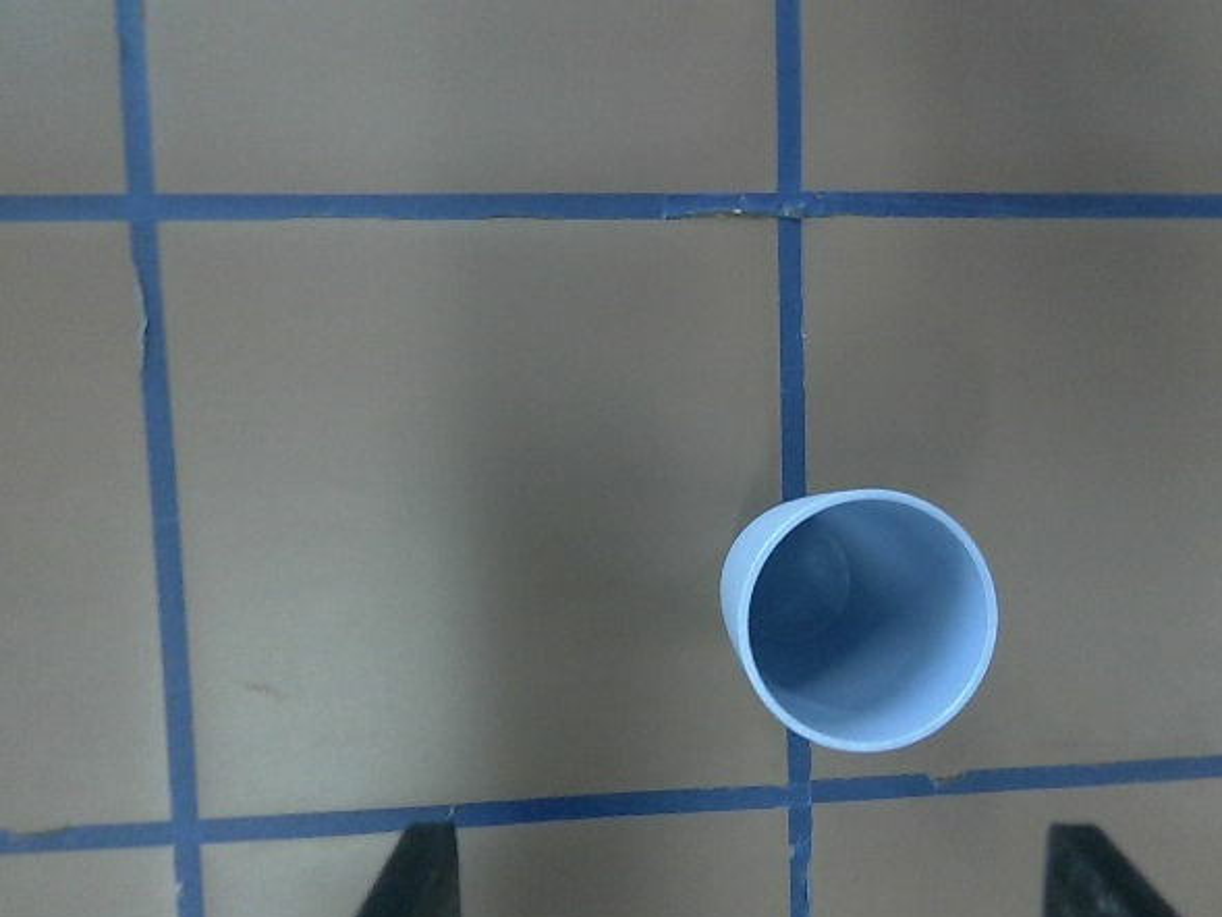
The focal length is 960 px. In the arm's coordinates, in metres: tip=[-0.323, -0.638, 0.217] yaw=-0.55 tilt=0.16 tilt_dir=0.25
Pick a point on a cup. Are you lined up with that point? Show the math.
Cup: at (855, 592)
Spot straight below the gripper: (643, 648)
Offset right in the image ≈ 0.086 m
Offset up in the image ≈ 0.021 m
Image right, in the arm's axes = (cos(yaw), sin(yaw)) = (cos(-0.55), sin(-0.55)) = (0.853, -0.523)
Image up, in the arm's axes = (-sin(yaw), cos(yaw)) = (0.523, 0.853)
Move = offset right * image right + offset up * image up = 0.086 * (0.853, -0.523) + 0.021 * (0.523, 0.853) = (0.084, -0.027) m
Goal = tip + move = (-0.323, -0.638) + (0.084, -0.027) = (-0.239, -0.665) m
Distance to move = sqrt(0.084^2 + (-0.027)^2) = 0.088 m
Lined up (within 0.02 m)? 0.088 >= 0.02, so no
